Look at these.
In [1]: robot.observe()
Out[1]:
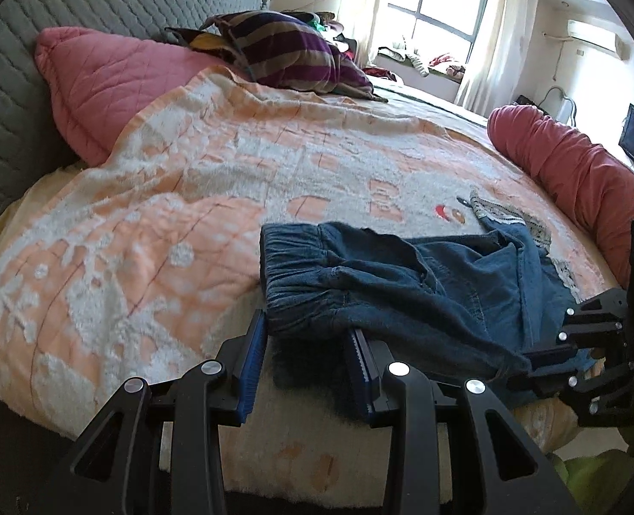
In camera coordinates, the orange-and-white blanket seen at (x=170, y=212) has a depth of 9.4 inches.
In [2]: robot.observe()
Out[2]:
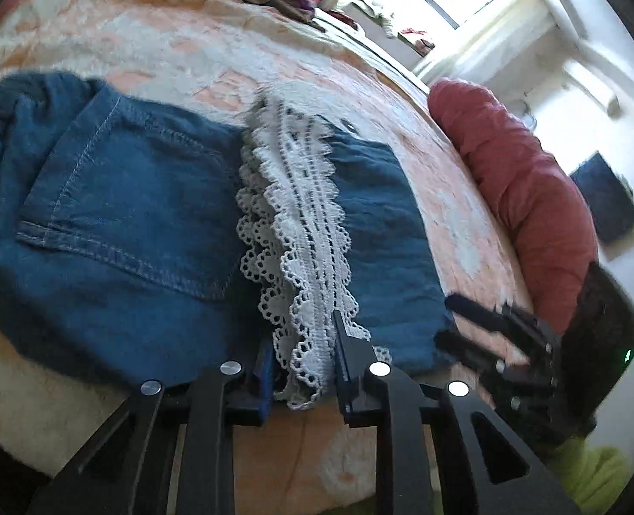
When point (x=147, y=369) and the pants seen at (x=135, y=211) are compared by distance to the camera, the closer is point (x=147, y=369).
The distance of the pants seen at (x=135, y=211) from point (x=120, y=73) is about 7.1 inches.
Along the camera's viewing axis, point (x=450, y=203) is 16.6 inches out.
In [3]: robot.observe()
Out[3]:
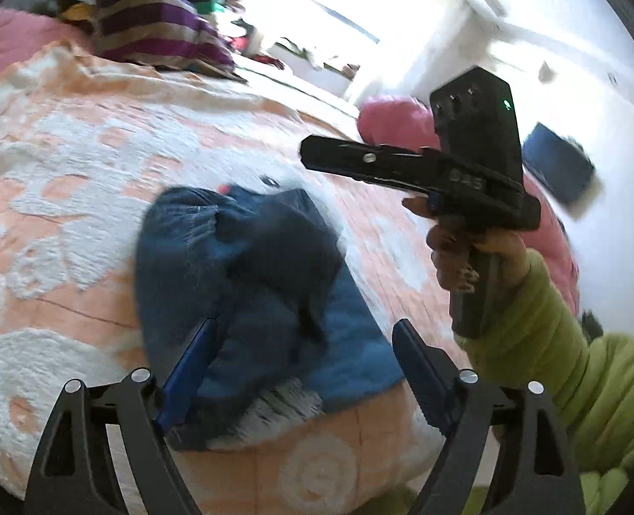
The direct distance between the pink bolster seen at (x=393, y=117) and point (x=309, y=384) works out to 35.0 inches.
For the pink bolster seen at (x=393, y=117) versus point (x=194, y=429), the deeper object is the pink bolster seen at (x=393, y=117).
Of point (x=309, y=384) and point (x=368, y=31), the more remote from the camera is point (x=368, y=31).
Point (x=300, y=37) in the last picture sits 85.8 inches from the camera.
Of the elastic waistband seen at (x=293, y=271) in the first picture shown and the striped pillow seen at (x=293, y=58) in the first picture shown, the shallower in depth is the elastic waistband.
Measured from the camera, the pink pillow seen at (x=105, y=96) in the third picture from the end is 9.6 inches away.
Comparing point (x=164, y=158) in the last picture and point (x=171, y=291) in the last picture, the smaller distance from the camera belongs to point (x=171, y=291) in the last picture.
